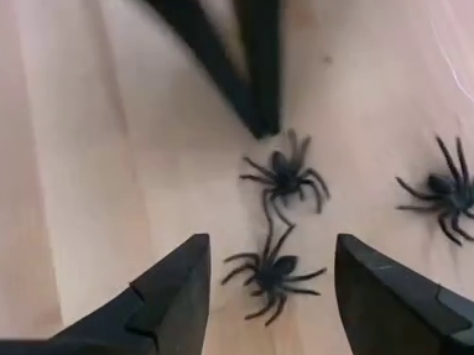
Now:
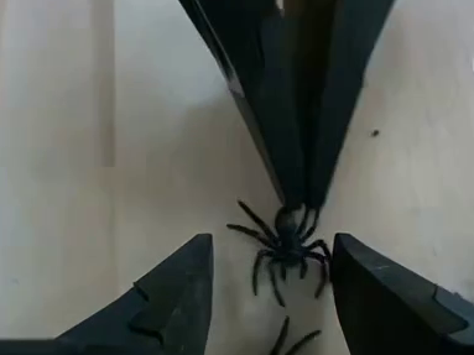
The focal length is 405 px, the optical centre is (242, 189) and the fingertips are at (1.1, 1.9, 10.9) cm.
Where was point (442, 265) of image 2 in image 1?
[393, 161]
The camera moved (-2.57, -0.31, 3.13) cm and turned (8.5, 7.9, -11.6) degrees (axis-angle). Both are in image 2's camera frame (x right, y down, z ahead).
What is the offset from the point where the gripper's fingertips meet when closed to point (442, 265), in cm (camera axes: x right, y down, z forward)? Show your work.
Same point in image 1: (393, 161)
Lens distortion: small
Corrected for the turn = (393, 161) rotated by (-8.5, -7.9, 11.6) degrees = (330, 245)
Parallax in x = 330 - 442 = -112 px
Pixels from centre = 330 - 242 = 88 px
Depth = (focal length * move right - pixels from centre * move ahead) / parallax = (405 * (-2.57) - 88 * 3.13) / (-112) = (-1040.85 - 275.44) / (-112) = -1316.29 / (-112) = 11.8 cm
Right of the camera = (x - centre x) * depth / focal length = (442 - 242) * 11.8 / 405 = 5.8 cm
Down from the camera = (y - centre y) * depth / focal length = (265 - 189) * 11.8 / 405 = 2.2 cm
Offset = (right, down, depth) - fingertips = (5.8, 2.2, 11.8) - (1.1, 1.9, 10.9) = (4.7, 0.3, 0.9) cm
Between the fingers? maybe
